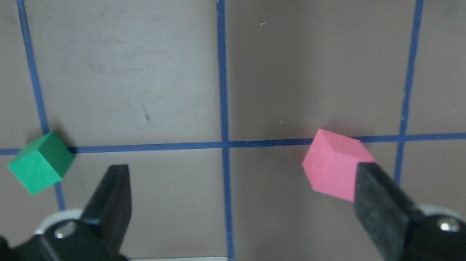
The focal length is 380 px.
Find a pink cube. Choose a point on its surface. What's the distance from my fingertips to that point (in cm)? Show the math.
Where the fingertips would meet: at (242, 168), depth ≈ 15.9 cm
Pink cube: at (334, 154), depth ≈ 44.2 cm
Ahead = object depth − fingertip depth = 44.2 − 15.9 = 28.3 cm
Right of the fingertips ≈ 12.9 cm
Down from the fingertips ≈ 5.2 cm
Straight-line distance = √(ahead² + right² + down²) = √(28.3² + 12.9² + 5.2²) = 31.5 cm
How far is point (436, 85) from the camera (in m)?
0.480
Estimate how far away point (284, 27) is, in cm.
45.5
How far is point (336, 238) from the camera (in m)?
0.560
